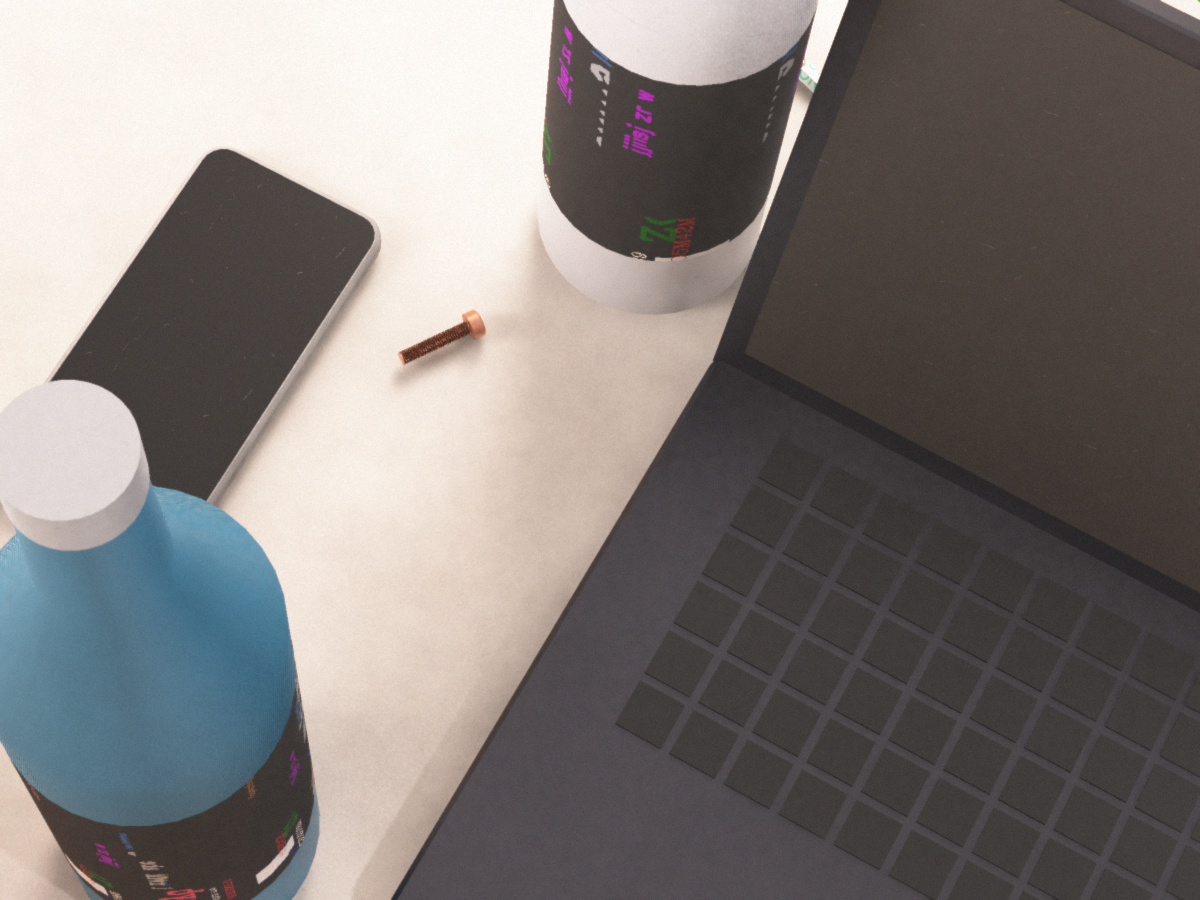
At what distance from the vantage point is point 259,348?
83.3 centimetres

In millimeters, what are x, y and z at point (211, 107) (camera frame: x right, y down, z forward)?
(-133, -117, 876)

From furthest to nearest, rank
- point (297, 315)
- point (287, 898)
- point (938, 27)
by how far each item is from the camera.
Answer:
point (297, 315), point (287, 898), point (938, 27)

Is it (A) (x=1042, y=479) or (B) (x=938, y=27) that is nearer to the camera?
(B) (x=938, y=27)

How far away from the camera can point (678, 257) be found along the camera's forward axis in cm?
81.7

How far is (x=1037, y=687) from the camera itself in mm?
800

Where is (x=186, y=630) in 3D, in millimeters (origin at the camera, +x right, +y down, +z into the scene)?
(-92, 40, 570)

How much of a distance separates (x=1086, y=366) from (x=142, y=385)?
300 millimetres

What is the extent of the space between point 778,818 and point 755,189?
0.641 feet

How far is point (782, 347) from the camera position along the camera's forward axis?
82.0 cm

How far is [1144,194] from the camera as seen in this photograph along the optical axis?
71.3cm

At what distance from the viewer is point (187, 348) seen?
2.729ft

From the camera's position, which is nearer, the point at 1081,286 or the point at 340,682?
the point at 1081,286

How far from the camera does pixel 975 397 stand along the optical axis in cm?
79.5

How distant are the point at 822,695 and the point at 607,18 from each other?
8.90 inches

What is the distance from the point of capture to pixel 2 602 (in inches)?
22.76
